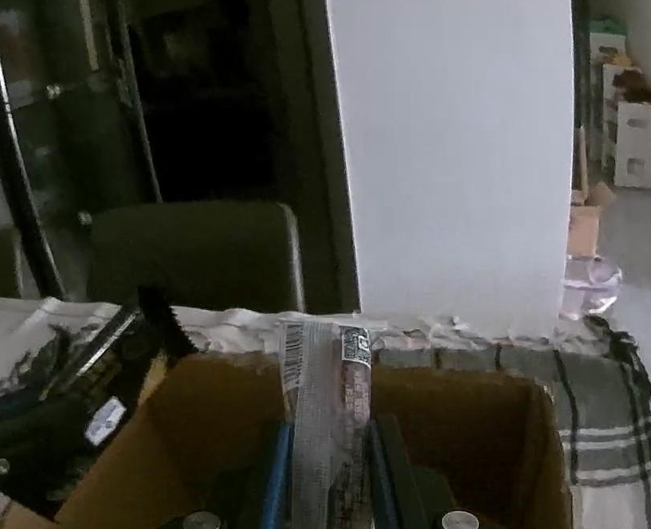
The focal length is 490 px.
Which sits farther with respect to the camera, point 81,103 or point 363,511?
point 81,103

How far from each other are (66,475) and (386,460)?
0.102 m

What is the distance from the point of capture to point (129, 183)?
1.603 m

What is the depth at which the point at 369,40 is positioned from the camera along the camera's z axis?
1.104m

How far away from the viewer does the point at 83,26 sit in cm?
136.8

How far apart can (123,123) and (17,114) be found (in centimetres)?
54.4

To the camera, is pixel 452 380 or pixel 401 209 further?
pixel 401 209

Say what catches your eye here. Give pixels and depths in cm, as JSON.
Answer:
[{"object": "white pillar", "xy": [441, 68], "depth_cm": 109.5}, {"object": "long snack bar", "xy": [329, 402], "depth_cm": 11.9}, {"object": "open cardboard box", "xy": [488, 426], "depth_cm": 22.3}]

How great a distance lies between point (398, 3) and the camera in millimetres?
1045

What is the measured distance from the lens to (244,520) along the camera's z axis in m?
0.077

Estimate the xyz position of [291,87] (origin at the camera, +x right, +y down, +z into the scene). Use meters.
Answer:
(-0.097, -0.504, 1.331)

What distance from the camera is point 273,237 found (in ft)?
2.050

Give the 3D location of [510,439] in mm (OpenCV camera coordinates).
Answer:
(93, 87, 223)

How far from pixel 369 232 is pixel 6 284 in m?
0.917

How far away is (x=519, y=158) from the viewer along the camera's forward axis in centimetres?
114.9

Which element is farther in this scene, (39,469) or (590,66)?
(590,66)

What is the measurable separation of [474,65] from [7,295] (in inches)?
43.83

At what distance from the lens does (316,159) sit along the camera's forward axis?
140.4 cm
